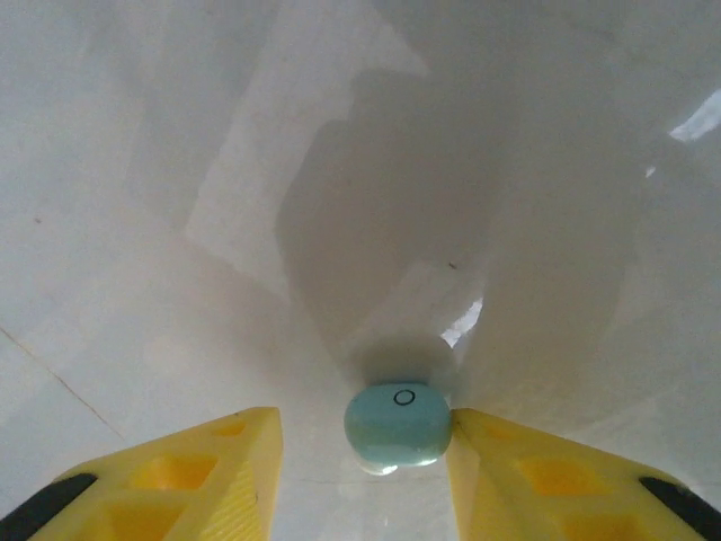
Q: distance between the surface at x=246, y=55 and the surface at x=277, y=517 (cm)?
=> 13.8
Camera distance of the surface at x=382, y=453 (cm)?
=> 8.6
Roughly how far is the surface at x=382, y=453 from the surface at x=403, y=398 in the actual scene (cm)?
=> 1.1
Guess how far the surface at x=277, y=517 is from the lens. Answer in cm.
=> 14.3
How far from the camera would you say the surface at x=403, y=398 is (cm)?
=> 8.8
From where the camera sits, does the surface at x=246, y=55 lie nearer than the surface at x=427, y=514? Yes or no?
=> yes
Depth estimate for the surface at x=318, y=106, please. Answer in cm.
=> 6.4
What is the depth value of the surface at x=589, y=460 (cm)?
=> 6.8
